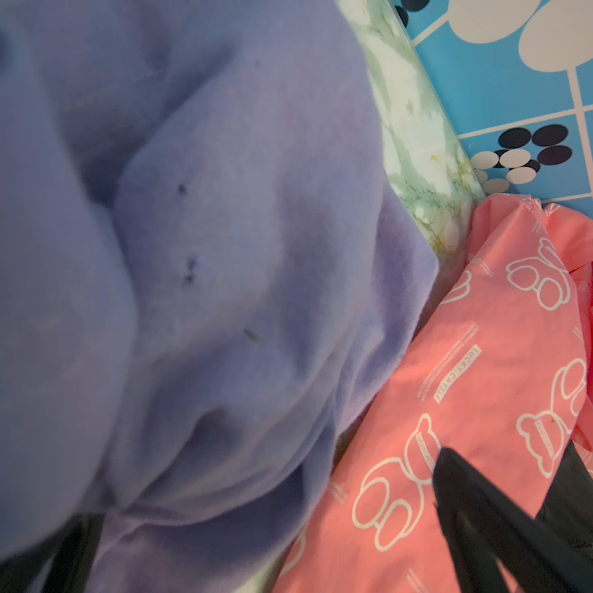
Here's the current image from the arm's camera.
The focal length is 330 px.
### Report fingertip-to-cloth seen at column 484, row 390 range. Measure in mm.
approximately 172 millimeters

